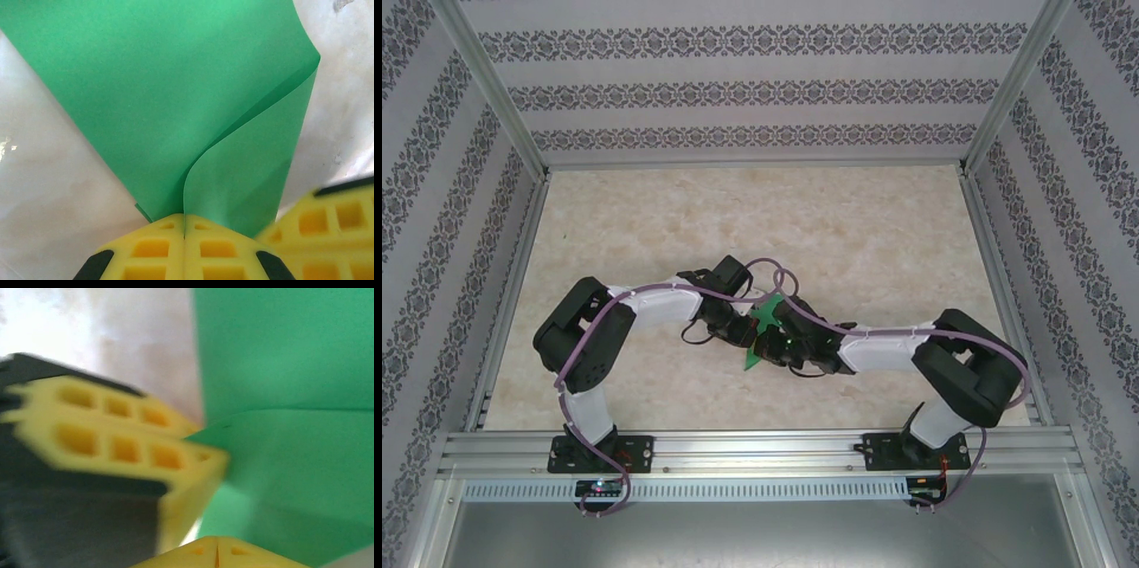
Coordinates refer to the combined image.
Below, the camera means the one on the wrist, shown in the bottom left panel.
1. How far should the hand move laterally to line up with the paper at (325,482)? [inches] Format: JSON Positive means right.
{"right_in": 1.2}
